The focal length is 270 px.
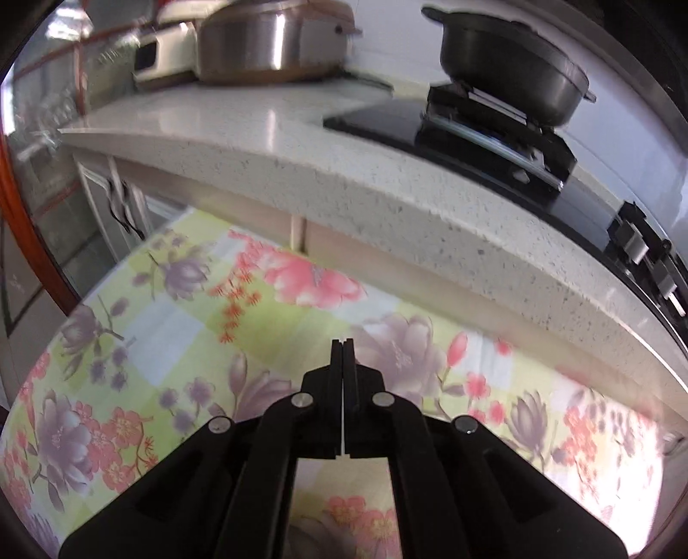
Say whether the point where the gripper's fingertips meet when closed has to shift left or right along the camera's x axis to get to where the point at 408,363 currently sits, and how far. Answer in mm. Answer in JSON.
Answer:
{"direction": "right", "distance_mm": 46}

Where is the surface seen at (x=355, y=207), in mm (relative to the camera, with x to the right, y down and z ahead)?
(7, -43, 148)

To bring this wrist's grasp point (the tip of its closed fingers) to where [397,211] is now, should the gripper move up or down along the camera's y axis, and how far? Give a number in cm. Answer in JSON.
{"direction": "up", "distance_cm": 7.3}

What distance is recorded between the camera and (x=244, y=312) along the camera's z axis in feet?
0.598

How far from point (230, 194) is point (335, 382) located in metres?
0.191

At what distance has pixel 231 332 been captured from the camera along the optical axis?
170 mm

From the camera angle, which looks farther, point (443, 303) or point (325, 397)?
point (443, 303)

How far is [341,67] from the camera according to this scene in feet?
1.435

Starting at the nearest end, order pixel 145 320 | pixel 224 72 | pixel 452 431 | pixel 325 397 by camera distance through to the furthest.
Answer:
pixel 452 431, pixel 325 397, pixel 145 320, pixel 224 72

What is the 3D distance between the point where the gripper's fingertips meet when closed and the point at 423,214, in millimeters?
83

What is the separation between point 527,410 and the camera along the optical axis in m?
0.158

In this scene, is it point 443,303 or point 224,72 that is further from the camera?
point 224,72

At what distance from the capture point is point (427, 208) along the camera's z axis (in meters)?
0.131

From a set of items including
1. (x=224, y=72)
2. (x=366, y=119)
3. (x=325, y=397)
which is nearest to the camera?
(x=325, y=397)

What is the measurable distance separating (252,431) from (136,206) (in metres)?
0.439

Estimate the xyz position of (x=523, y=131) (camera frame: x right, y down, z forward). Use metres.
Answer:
(0.228, -0.192, 0.237)

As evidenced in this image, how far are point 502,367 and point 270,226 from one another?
0.757 feet

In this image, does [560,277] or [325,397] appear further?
[560,277]

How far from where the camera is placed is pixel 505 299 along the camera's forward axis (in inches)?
5.53

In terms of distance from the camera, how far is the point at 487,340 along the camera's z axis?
7.75 inches

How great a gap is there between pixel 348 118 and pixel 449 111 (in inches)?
6.09

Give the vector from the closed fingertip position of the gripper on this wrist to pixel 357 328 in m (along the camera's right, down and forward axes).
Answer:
(0.010, -0.002, 0.058)

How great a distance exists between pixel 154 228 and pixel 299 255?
29.6 cm

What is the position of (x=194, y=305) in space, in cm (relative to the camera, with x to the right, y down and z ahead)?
(-11.2, 1.7, 17.8)

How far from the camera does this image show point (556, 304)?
124 mm

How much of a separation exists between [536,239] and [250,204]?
0.221m

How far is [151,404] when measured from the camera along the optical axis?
0.123 m
